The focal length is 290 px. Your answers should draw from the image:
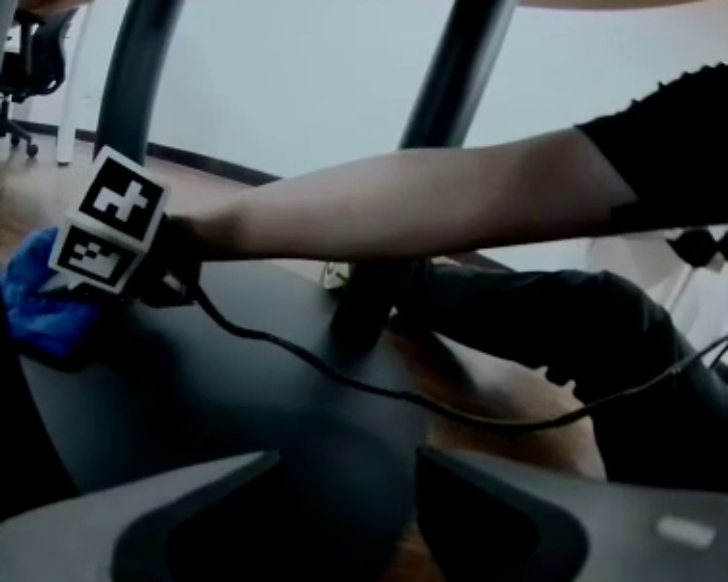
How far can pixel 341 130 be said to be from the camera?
139.1 cm

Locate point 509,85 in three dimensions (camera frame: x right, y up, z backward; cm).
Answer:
(70.7, 98.8, -118.9)

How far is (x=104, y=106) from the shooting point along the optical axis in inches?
10.74

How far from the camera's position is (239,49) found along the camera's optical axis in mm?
1232

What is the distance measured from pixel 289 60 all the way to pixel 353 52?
32.2cm

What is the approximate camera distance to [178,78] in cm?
128.7

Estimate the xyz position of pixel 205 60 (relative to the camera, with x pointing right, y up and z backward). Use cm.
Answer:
(-84.7, 130.8, -125.9)

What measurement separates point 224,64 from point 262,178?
69.1 cm

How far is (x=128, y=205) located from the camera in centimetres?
15.8

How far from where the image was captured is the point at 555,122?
1.226 m

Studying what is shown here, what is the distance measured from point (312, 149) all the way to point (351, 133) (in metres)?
0.216

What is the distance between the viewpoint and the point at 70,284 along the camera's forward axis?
0.202m

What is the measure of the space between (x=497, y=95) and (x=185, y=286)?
1575 millimetres

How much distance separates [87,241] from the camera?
14.3 centimetres

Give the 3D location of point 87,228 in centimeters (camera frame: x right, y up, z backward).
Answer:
(-17.0, 4.3, -13.5)

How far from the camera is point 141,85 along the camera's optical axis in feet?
0.912

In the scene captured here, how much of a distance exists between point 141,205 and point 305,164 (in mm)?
1458

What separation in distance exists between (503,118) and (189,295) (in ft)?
5.129
